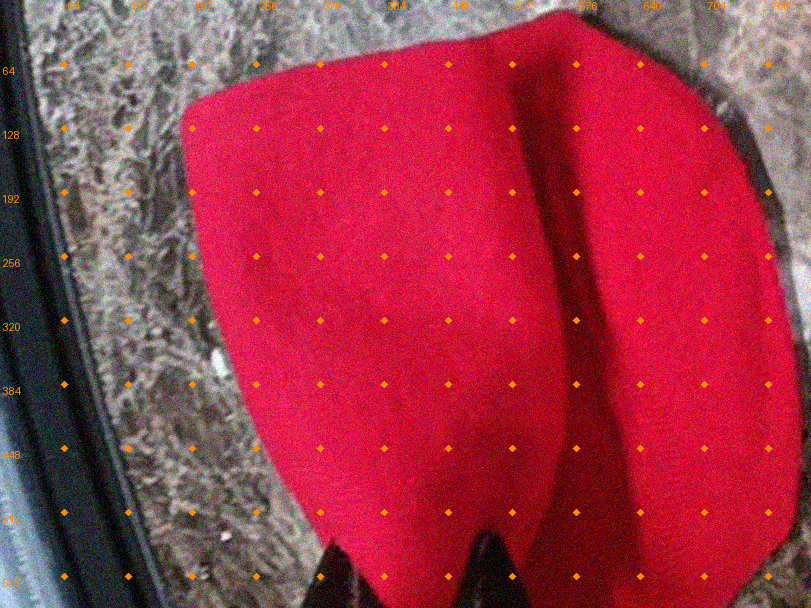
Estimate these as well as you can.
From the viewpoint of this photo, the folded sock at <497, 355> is 7.5 centimeters away.
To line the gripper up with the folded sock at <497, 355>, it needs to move 0.8 centimeters to the right.
